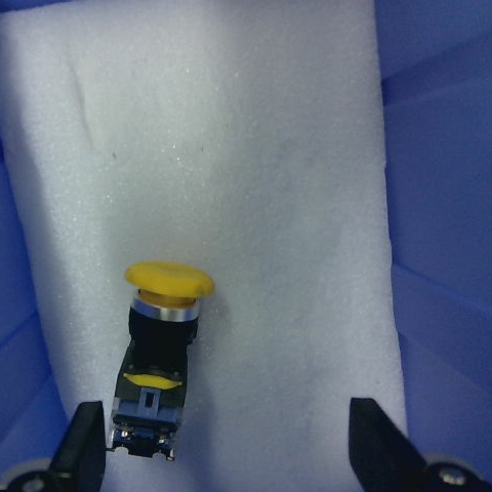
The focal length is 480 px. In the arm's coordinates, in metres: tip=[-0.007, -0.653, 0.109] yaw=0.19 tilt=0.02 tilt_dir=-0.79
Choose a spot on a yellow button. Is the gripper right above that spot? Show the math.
Yellow button: pixel (158, 354)
Spot straight below the gripper: (212, 349)
Offset right in the image ~ -0.025 m
Offset up in the image ~ 0.009 m
Image right, in the arm's axes = (cos(yaw), sin(yaw)) = (cos(0.19), sin(0.19)) = (0.982, 0.189)
Image up, in the arm's axes = (-sin(yaw), cos(yaw)) = (-0.189, 0.982)
Move = offset right * image right + offset up * image up = -0.025 * (0.982, 0.189) + 0.009 * (-0.189, 0.982) = (-0.026, 0.004) m
New position = tip + move = (-0.007, -0.653) + (-0.026, 0.004) = (-0.033, -0.649) m
Length of the move = sqrt((-0.026)**2 + 0.004**2) = 0.026 m
Lined up (within 0.02 m)? 0.026 >= 0.02, so no
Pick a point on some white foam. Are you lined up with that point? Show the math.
White foam: pixel (268, 155)
Spot straight below the gripper: (212, 349)
Offset right in the image ~ 0.026 m
Offset up in the image ~ 0.092 m
Image right, in the arm's axes = (cos(yaw), sin(yaw)) = (cos(0.19), sin(0.19)) = (0.982, 0.189)
Image up, in the arm's axes = (-sin(yaw), cos(yaw)) = (-0.189, 0.982)
Move = offset right * image right + offset up * image up = 0.026 * (0.982, 0.189) + 0.092 * (-0.189, 0.982) = (0.008, 0.095) m
New position = tip + move = (-0.007, -0.653) + (0.008, 0.095) = (0.001, -0.558) m
Length of the move = sqrt(0.008**2 + 0.095**2) = 0.095 m
Lined up (within 0.02 m)? 0.095 >= 0.02, so no
